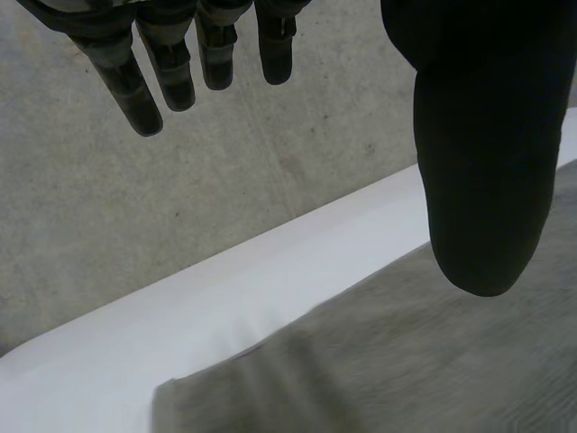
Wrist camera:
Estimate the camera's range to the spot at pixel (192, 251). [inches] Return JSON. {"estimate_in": 26.2}
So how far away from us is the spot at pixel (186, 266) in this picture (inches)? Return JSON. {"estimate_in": 26.1}
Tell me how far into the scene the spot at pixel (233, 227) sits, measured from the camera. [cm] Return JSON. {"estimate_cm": 68.5}
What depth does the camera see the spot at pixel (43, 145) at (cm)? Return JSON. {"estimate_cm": 56.7}
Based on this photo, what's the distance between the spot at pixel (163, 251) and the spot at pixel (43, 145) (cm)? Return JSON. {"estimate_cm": 25.7}
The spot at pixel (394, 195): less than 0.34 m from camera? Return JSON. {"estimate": false}
